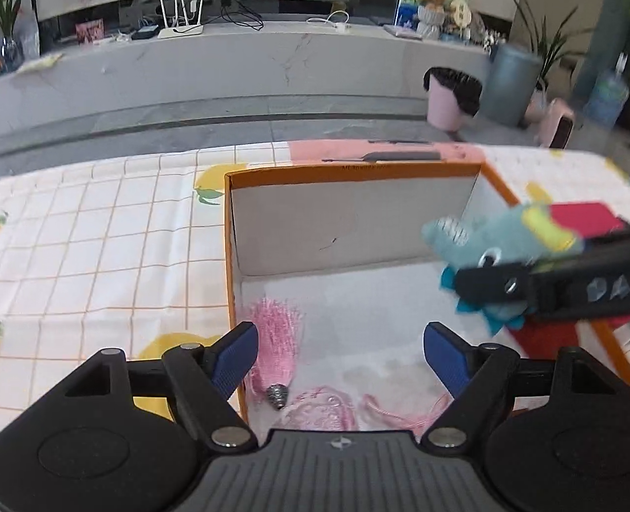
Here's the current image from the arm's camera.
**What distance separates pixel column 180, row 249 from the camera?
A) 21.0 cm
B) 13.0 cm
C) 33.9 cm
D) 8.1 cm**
C

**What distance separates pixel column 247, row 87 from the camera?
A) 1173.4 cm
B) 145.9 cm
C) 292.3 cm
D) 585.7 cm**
B

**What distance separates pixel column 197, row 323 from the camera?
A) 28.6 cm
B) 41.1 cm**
A

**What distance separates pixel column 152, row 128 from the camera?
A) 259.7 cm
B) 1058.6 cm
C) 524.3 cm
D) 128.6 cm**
D

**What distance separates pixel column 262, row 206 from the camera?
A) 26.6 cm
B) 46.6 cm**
A

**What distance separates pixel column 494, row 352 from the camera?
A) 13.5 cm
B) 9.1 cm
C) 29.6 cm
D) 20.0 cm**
B

